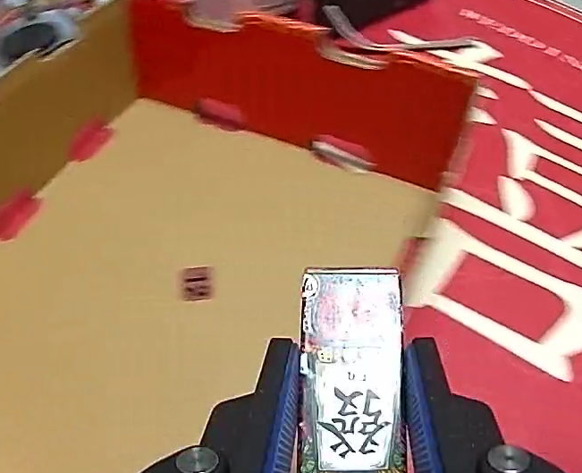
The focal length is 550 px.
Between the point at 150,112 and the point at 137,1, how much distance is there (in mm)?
83

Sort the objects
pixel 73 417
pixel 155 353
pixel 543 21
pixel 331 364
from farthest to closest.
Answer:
pixel 543 21 > pixel 155 353 > pixel 73 417 > pixel 331 364

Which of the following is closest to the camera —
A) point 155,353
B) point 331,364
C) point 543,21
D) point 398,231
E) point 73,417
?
point 331,364

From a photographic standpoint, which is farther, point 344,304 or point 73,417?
point 73,417

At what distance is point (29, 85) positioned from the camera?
294 millimetres

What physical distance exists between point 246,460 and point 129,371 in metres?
0.190

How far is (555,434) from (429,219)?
0.480ft

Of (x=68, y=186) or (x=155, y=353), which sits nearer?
(x=155, y=353)

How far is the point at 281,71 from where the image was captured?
0.326 metres

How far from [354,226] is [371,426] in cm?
21.4

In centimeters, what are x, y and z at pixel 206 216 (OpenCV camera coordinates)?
(-5.0, -1.1, 32.3)

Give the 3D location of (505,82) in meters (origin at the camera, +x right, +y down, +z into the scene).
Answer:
(0.181, -0.131, 0.429)

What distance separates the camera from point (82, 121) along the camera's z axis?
0.351 meters

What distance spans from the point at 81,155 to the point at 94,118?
0.027 metres

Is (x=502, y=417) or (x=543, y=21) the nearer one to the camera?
(x=502, y=417)

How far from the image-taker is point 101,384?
9.89 inches

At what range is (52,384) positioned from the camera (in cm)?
24.9

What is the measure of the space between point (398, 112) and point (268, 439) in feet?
0.826

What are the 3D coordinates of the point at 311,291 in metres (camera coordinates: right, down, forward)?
(0.005, 0.013, 0.128)

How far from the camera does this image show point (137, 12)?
0.343 metres

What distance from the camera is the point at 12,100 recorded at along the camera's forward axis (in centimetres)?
28.7

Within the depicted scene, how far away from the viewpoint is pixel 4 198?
30.5 centimetres

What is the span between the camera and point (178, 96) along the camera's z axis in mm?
381
